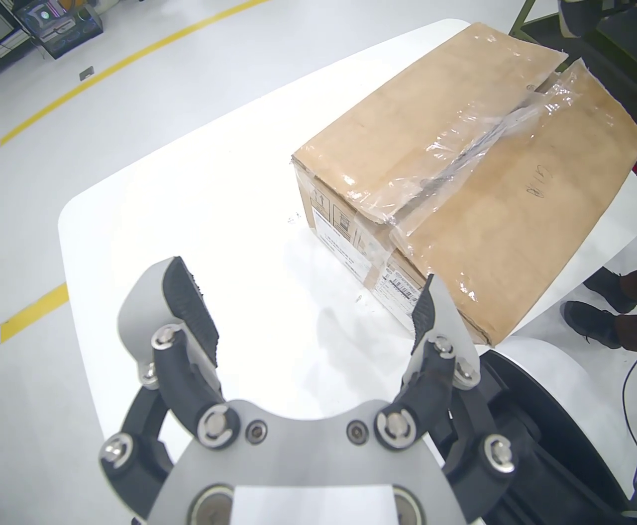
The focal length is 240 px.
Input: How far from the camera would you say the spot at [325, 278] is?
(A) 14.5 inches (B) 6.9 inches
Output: (A)
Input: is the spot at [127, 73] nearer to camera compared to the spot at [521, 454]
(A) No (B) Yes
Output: (A)
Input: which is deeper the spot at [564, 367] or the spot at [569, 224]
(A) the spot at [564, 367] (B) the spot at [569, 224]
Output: (A)
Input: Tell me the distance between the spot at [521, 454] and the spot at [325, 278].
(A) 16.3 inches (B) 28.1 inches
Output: (B)
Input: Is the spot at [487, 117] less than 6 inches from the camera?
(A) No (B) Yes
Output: (A)
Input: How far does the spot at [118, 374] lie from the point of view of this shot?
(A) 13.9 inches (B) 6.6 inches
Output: (A)
